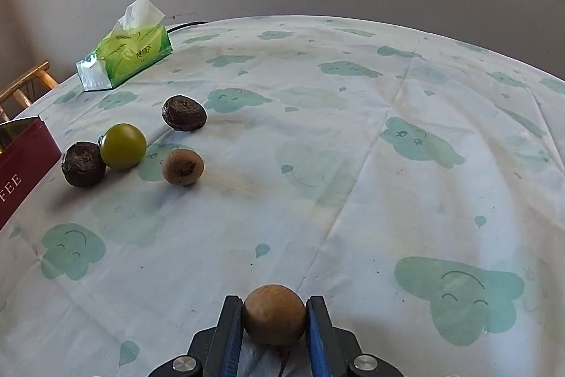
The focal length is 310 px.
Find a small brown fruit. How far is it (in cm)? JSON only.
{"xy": [182, 167], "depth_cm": 18.0}
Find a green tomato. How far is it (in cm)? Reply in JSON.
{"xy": [122, 146], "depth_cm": 19.8}
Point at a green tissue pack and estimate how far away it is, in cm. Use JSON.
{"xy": [139, 41], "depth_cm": 36.6}
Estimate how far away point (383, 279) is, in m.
0.13
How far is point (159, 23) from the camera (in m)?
0.39
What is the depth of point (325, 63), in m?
0.31
